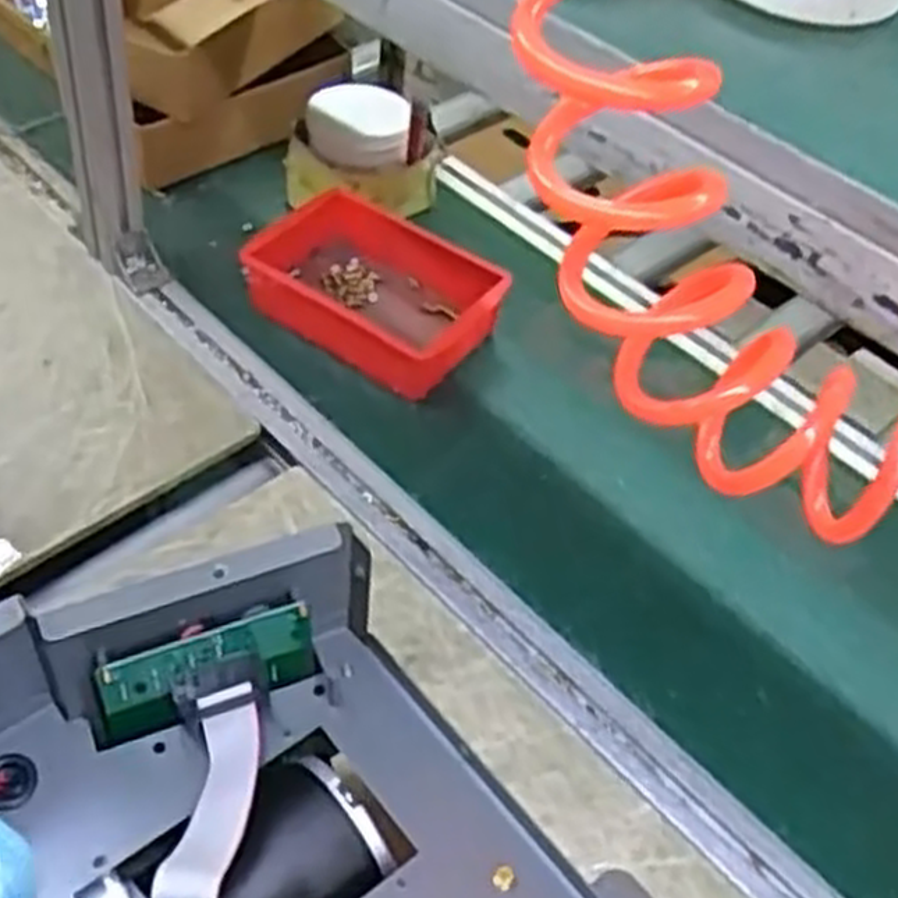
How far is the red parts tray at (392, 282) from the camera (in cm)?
93.3
